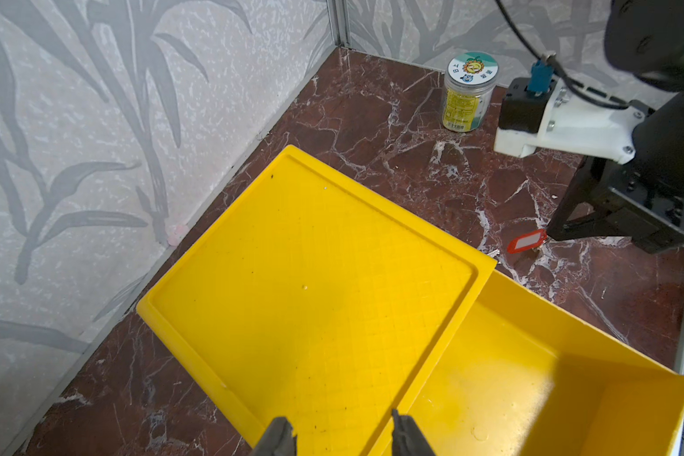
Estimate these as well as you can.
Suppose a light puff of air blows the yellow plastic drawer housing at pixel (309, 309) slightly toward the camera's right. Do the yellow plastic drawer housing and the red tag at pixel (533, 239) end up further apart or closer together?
closer together

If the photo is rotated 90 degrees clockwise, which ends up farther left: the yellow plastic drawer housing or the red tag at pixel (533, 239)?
the yellow plastic drawer housing

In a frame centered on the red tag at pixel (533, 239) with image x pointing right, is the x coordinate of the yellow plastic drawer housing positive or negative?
negative

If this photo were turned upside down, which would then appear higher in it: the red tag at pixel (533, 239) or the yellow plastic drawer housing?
the yellow plastic drawer housing

